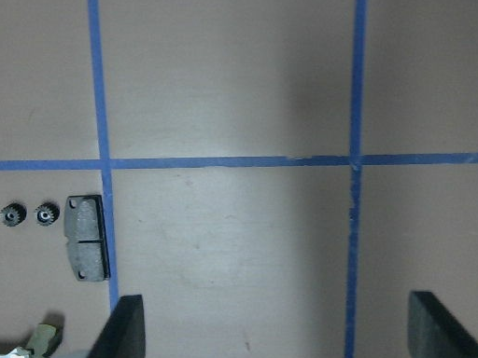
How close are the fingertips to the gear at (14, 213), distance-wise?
Approximately 0.357m.
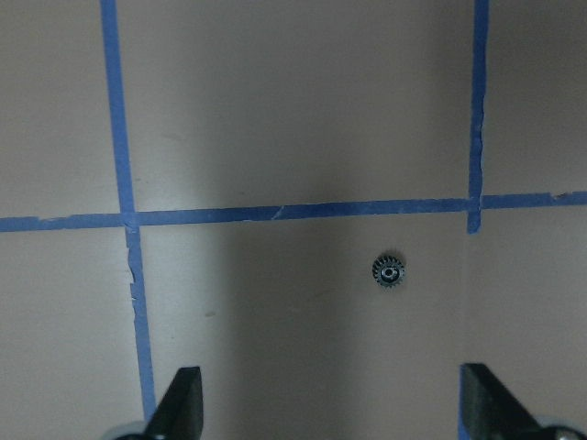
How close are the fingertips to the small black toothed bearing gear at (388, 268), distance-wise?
Approximately 0.157m.
